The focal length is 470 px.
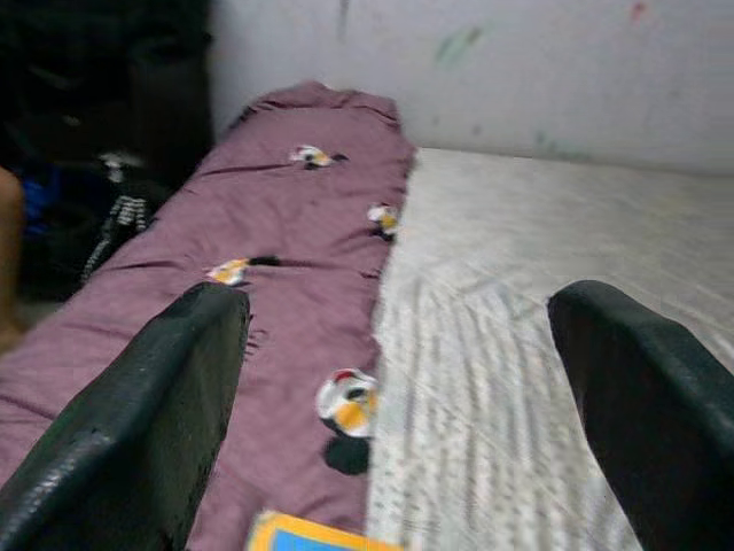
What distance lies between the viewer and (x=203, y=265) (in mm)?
731

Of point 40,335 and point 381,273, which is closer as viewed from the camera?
point 40,335

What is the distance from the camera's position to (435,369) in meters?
0.599

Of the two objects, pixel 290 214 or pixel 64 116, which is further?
pixel 64 116

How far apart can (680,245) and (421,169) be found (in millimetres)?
576

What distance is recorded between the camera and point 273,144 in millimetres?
1084

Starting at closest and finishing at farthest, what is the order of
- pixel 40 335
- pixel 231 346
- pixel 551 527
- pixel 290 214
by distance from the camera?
pixel 231 346 < pixel 551 527 < pixel 40 335 < pixel 290 214

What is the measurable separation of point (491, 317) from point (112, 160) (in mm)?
913

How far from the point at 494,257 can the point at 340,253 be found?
28.0 cm

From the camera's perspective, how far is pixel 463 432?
52.0cm

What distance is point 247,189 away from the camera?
3.094 ft

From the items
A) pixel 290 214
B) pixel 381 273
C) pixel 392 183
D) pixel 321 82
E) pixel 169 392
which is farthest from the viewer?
pixel 321 82

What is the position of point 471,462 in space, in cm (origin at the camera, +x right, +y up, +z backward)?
(11.0, -19.9, -49.0)

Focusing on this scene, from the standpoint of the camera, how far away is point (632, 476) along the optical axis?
0.246 feet

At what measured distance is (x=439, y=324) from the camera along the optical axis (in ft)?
2.211

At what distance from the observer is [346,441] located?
48.3 cm

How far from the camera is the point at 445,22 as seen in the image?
1160mm

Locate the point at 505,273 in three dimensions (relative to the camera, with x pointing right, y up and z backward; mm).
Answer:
(234, -4, -794)

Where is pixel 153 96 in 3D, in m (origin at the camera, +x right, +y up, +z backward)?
(-0.470, 0.383, -1.027)

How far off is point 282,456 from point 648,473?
43.5 cm

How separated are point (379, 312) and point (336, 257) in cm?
13.0
